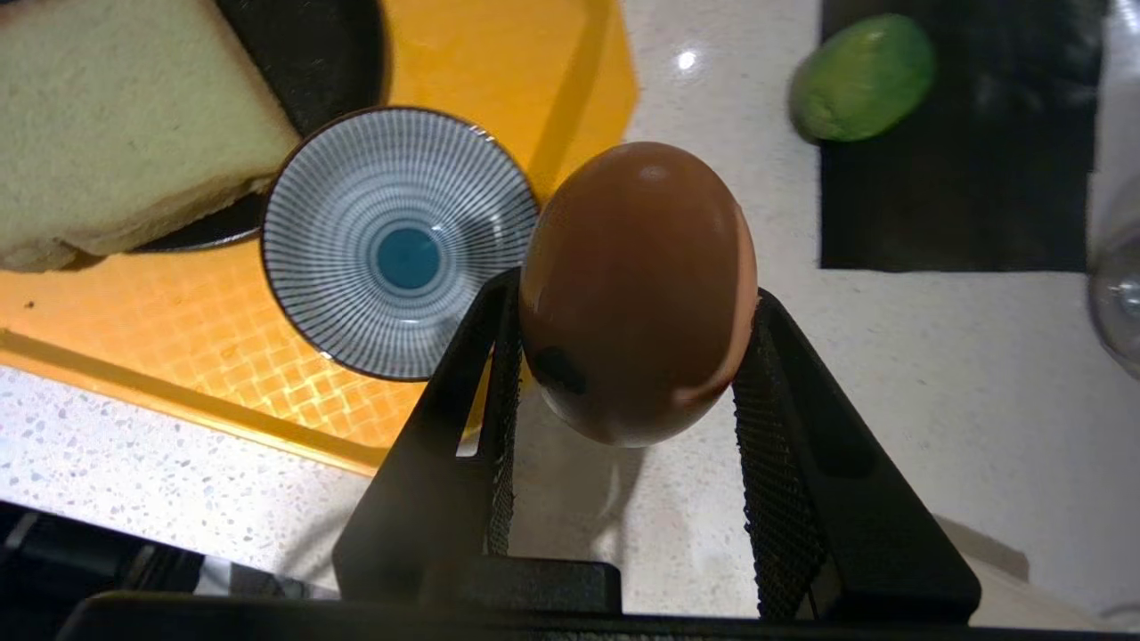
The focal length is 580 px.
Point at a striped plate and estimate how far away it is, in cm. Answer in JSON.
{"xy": [402, 210], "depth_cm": 26.6}
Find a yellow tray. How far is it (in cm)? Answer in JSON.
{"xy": [156, 328], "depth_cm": 25.9}
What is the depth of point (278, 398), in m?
0.272
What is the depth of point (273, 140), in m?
0.241
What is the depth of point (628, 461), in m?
0.311
